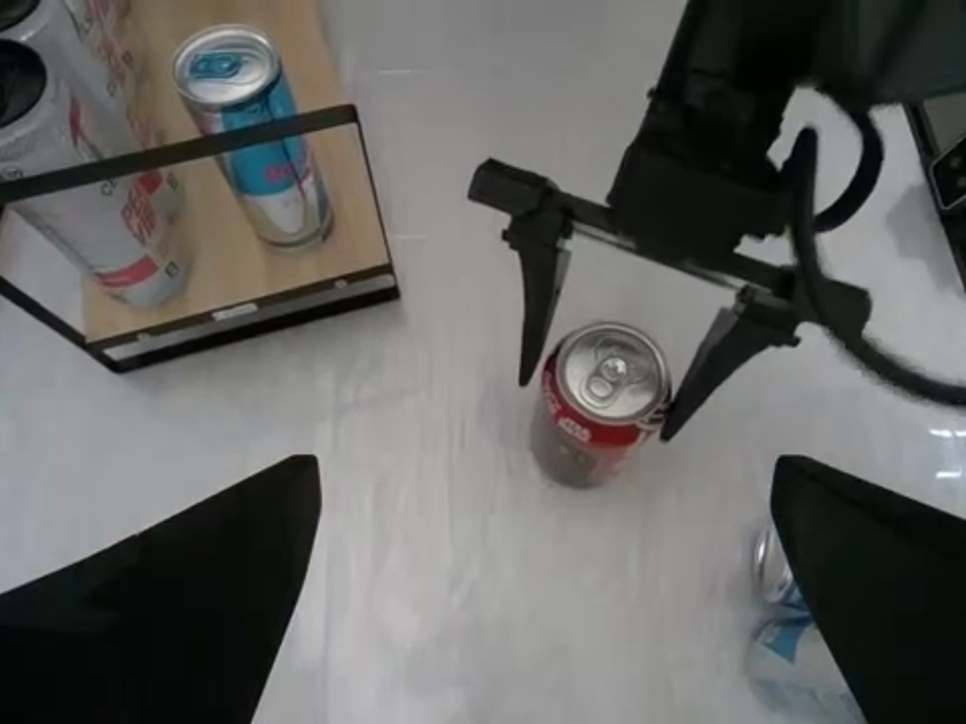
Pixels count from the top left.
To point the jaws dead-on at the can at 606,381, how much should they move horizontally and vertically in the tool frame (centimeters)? You'd move 5.0 centimeters to the right and 5.7 centimeters down.
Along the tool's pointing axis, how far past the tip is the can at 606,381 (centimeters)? 19.6 centimeters in the pointing direction.
